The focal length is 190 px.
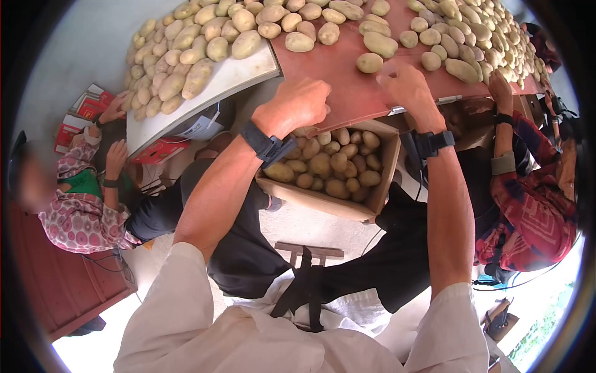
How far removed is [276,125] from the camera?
9.04 inches

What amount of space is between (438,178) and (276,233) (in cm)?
70.4

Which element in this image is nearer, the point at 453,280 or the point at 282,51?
the point at 453,280

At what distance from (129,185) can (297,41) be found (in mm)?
803

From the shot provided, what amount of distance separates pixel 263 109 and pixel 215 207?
146mm

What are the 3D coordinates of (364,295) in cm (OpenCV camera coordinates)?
(14.3, 22.9, 34.6)

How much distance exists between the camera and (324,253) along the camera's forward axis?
780 mm

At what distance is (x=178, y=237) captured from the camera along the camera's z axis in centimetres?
24.0

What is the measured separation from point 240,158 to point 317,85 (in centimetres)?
16.0

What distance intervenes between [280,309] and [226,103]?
75.1 centimetres

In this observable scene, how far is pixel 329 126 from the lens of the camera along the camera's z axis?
37.6 cm

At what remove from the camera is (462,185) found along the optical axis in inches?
7.79

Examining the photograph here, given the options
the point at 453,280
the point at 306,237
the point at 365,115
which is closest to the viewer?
the point at 453,280

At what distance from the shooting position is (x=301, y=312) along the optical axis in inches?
14.18

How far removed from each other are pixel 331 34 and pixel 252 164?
356mm

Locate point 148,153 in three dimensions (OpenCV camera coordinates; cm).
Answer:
(-69.6, -16.3, 66.8)

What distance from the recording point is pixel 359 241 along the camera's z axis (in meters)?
0.792

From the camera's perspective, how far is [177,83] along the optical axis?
35.6 cm

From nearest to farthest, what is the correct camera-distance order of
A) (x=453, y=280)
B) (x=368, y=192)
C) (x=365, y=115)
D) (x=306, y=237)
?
1. (x=453, y=280)
2. (x=365, y=115)
3. (x=368, y=192)
4. (x=306, y=237)

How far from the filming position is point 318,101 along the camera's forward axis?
0.257 meters

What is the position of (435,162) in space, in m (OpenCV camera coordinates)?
(0.202, -0.038, 0.227)

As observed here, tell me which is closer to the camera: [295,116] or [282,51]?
[295,116]

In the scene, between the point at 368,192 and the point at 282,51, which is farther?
the point at 368,192
